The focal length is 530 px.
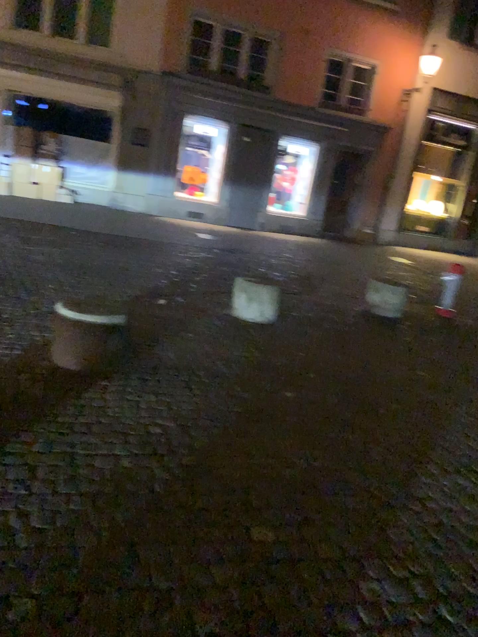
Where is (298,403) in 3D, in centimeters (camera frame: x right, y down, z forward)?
(40, 60, 346)

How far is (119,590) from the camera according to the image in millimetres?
1708

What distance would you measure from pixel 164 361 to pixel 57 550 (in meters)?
2.02

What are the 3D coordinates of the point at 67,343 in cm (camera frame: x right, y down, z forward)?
(-109, 20, 335)

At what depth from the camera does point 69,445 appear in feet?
8.20

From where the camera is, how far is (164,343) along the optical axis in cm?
416

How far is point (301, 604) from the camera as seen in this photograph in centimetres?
177

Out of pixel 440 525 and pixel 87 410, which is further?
pixel 87 410

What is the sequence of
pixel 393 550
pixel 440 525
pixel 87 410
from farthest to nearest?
pixel 87 410 > pixel 440 525 > pixel 393 550

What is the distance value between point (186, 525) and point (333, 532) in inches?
23.8

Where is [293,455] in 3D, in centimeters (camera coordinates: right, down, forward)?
(29, 75, 275)

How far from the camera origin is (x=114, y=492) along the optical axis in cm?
219

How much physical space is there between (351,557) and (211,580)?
1.86 ft

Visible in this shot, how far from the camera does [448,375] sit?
4.60 m

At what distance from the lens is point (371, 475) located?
2.68m

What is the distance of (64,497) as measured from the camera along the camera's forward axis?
2111 mm

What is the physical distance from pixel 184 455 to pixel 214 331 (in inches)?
86.1

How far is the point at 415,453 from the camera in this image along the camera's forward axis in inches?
119

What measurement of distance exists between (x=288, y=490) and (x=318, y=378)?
165cm

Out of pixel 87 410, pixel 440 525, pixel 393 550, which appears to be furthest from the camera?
pixel 87 410

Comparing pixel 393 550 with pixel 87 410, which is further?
pixel 87 410

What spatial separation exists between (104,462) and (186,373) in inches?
50.8
